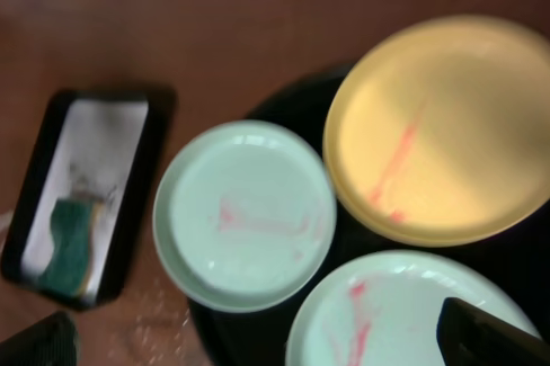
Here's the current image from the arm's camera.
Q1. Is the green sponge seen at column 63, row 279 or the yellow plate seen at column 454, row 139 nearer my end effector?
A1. The yellow plate

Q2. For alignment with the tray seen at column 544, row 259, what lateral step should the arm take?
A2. Right 22.7 centimeters

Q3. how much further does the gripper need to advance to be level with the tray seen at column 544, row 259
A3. 16.4 centimeters

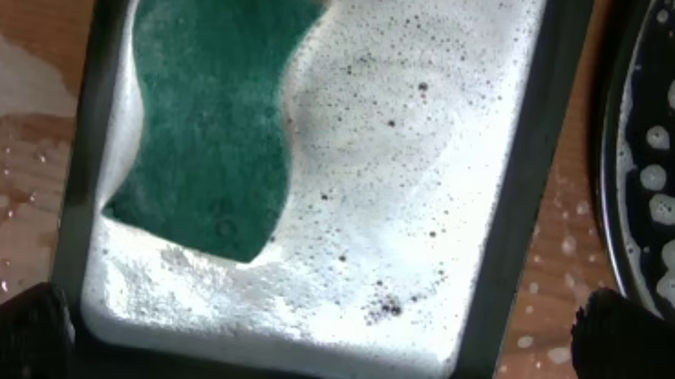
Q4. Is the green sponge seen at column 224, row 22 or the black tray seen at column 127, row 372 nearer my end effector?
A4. The green sponge

